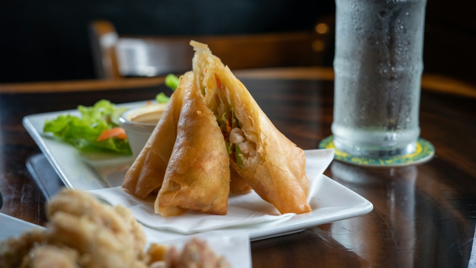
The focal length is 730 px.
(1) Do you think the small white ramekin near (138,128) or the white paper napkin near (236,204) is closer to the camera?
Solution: white paper napkin
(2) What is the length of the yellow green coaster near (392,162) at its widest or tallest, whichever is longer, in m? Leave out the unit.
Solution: 0.103
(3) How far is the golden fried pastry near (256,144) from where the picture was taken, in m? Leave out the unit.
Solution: 0.521
